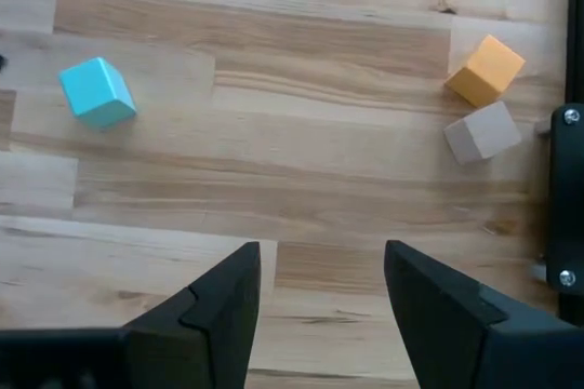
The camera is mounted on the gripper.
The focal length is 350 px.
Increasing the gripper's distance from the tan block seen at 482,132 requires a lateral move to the left.
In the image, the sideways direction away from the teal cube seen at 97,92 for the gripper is right.
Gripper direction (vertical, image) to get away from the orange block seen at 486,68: down.
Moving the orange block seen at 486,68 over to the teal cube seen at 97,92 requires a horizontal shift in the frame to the left.
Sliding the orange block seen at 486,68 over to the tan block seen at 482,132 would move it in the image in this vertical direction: down.
